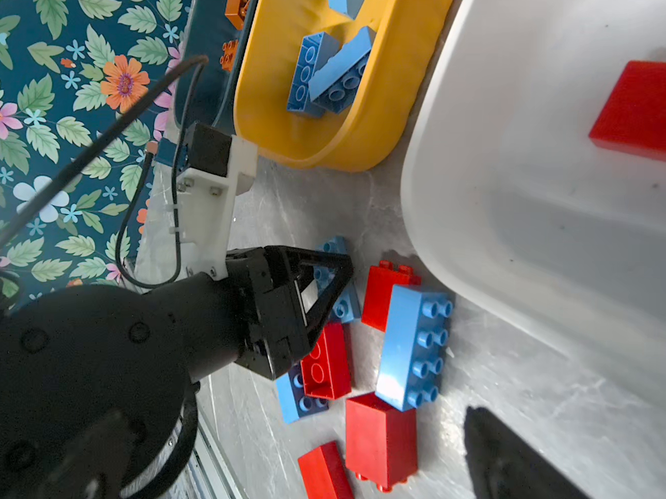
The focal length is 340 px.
[INFO] tool-frame move to the yellow tub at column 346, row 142: Right 3.6 centimeters; up 4.0 centimeters; forward 14.9 centimeters.
[INFO] end effector to the light blue lego at column 417, row 334 axial: 8.7 centimeters.
[INFO] the light blue lego at column 417, row 334 side-to-side offset from the fingertips: Right 7.4 centimeters.
